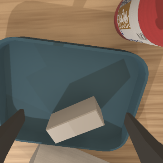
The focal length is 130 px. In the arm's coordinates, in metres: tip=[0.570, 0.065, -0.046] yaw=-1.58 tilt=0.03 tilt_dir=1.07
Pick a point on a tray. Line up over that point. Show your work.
Tray: at (66, 85)
Going straight down, the gripper lands at: (76, 93)
Gap right in the picture ≈ -0.014 m
Gap up in the picture ≈ 0.010 m
Picture right, in the arm's axes = (cos(yaw), sin(yaw)) = (cos(-1.58), sin(-1.58)) = (-0.009, -1.000)
Picture up, in the arm's axes = (-sin(yaw), cos(yaw)) = (1.000, -0.009)
Move = gap right × picture right + gap up × picture up = -0.014 × (-0.009, -1.000) + 0.010 × (1.000, -0.009) = (0.010, 0.014) m
Target = tip + move = (0.570, 0.065) + (0.010, 0.014) = (0.580, 0.079) m
Distance to move = √(0.010² + 0.014²) = 0.017 m
Lined up before moving (within 0.02 m)? 0.017 < 0.02, so yes
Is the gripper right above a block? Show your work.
Block: at (75, 120)
Going straight down, the gripper lands at: (76, 93)
Gap right in the picture ≈ 0.000 m
Gap up in the picture ≈ -0.018 m
Picture right, in the arm's axes = (cos(yaw), sin(yaw)) = (cos(-1.58), sin(-1.58)) = (-0.009, -1.000)
Picture up, in the arm's axes = (-sin(yaw), cos(yaw)) = (1.000, -0.009)
Move = gap right × picture right + gap up × picture up = 0.000 × (-0.009, -1.000) + (-0.018) × (1.000, -0.009) = (-0.018, 0.000) m
Target = tip + move = (0.570, 0.065) + (-0.018, 0.000) = (0.552, 0.065) m
Distance to move = √((-0.018)² + 0.000²) = 0.018 m
Lined up (within 0.02 m)? 0.018 < 0.02, so yes
